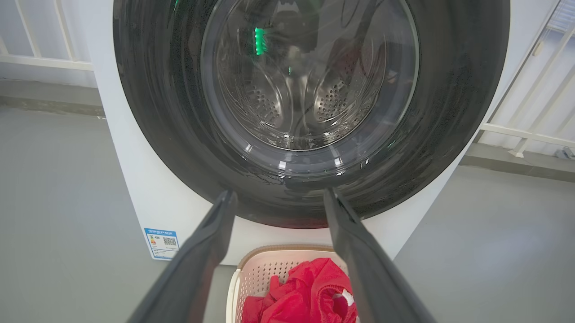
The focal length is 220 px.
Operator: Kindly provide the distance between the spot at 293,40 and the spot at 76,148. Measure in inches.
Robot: ~35.5 inches
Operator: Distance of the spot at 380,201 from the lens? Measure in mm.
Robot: Roughly 360 millimetres from the viewpoint.
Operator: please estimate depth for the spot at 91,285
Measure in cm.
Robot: About 44.0 centimetres from the camera.
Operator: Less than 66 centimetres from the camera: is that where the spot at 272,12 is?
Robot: Yes.
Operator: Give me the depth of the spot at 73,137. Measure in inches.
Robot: Its depth is about 32.0 inches.
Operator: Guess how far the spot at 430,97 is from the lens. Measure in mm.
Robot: It's 284 millimetres away.
